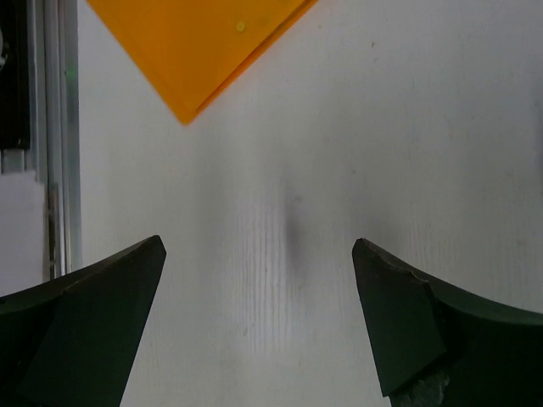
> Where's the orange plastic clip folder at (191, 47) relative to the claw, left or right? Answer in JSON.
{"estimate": "left"}
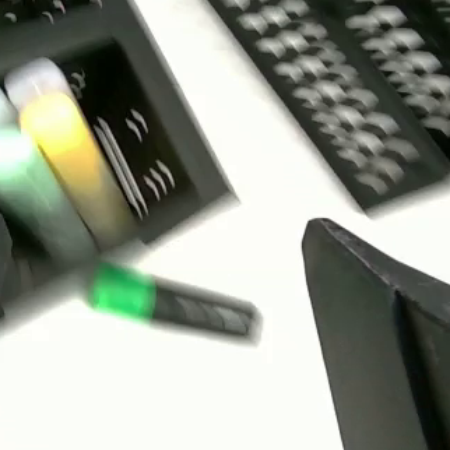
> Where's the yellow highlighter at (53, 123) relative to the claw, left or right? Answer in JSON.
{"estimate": "left"}
